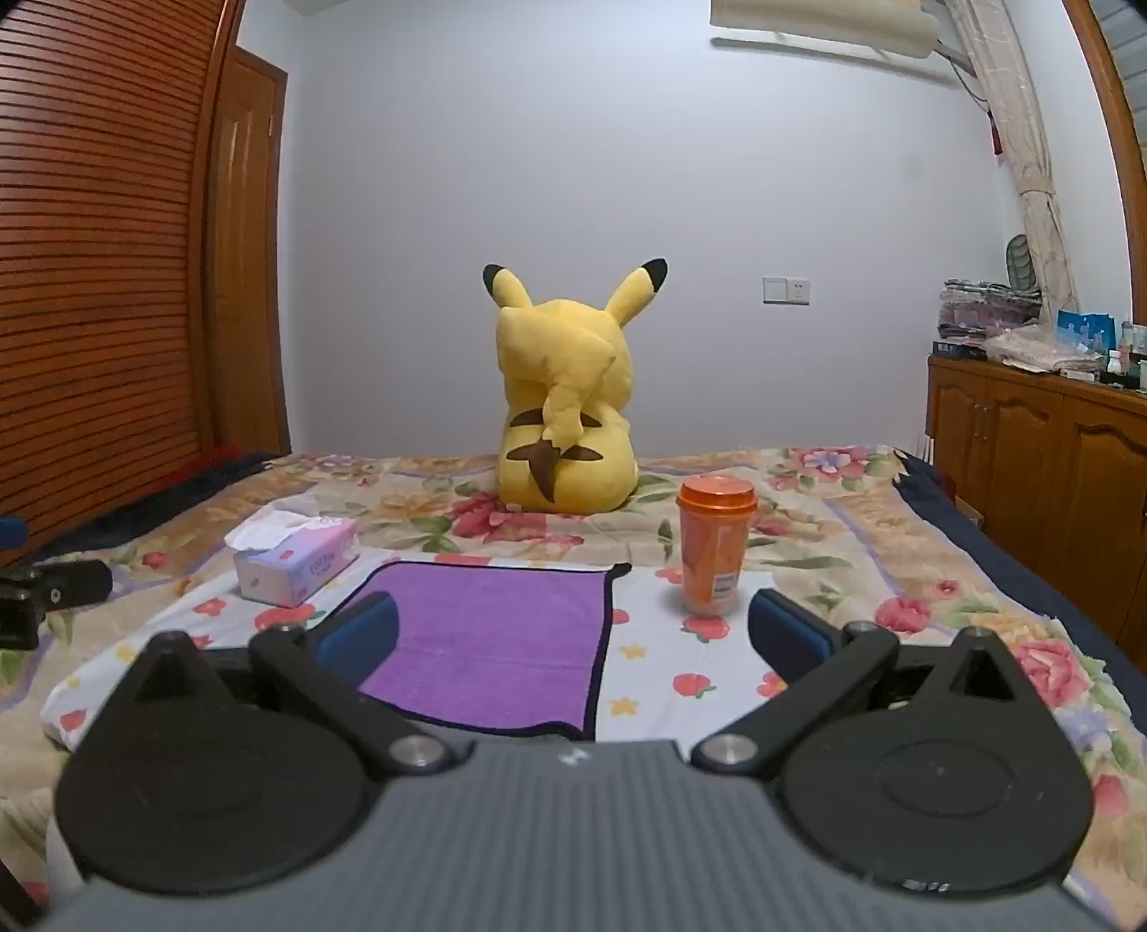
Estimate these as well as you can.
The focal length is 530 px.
Operator: Were the two exactly the same model, which would appear tinier in this gripper's view, the yellow plush toy or the orange cup?
Robot: the yellow plush toy
Operator: With +z pointing forward from the camera, does the orange cup have the lesser z coordinate compared with the yellow plush toy?
Robot: yes
Operator: Sweeping your gaze up the frame from its lower edge, which would you notice first, the orange cup or the yellow plush toy?
Robot: the orange cup
Operator: Would the test x < width / 2 evaluate to true for the tissue box at (x=292, y=571)?
Robot: yes
